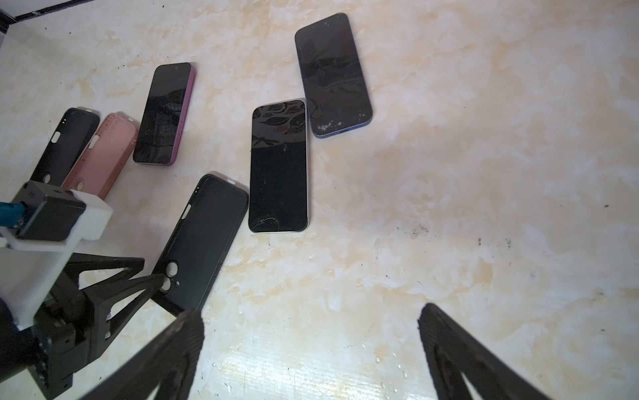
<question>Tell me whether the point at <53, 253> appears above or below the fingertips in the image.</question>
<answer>Above</answer>
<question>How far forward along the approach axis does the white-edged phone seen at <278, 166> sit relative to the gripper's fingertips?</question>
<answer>About 18.3 cm</answer>
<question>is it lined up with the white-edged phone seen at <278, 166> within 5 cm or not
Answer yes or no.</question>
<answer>Yes</answer>
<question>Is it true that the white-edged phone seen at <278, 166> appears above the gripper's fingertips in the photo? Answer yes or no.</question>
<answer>Yes</answer>
